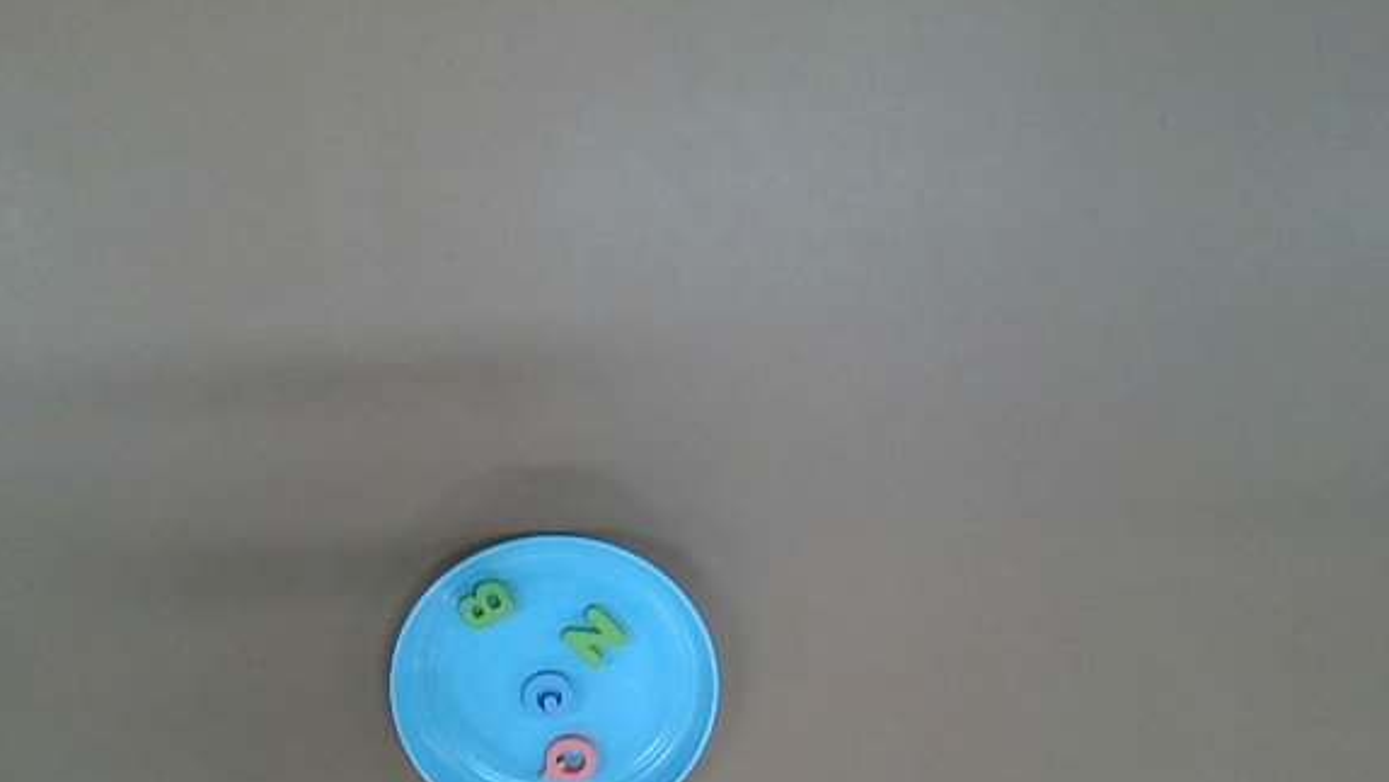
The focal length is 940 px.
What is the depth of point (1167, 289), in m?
0.540
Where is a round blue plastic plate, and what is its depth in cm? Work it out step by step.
Location: (552, 681)
Edges: (390, 686), (717, 686)
Span in pixels = 717 − 390 = 327 px
Real span ≈ 19.6 cm
Distance = focal length × real span / span in pixels = 940 × 19.6 / 327 = 56.3 cm
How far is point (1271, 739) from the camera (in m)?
0.618
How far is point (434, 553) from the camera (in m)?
0.564
